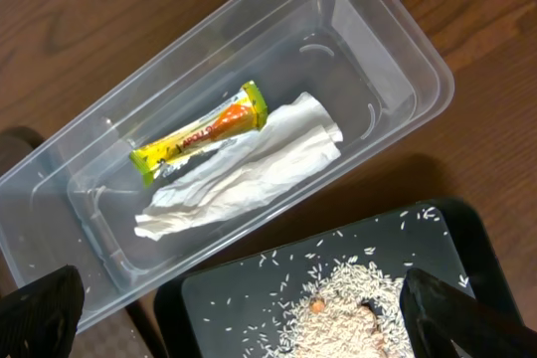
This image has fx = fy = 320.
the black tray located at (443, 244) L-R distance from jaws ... right by 17 cm
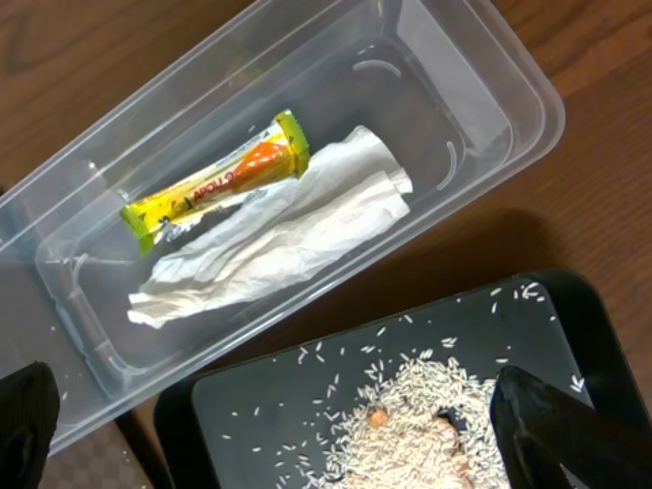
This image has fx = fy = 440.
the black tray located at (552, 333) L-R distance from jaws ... right by 17 cm
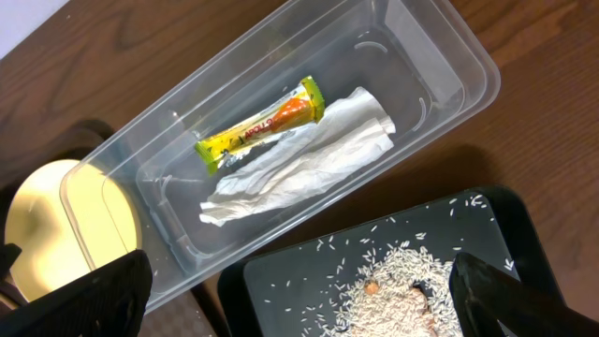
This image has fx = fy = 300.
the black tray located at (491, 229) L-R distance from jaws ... right by 17 cm
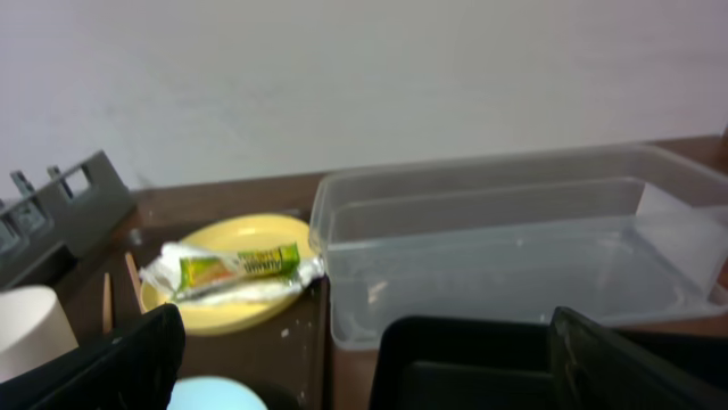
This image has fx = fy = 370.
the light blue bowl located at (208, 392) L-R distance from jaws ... left by 11 cm
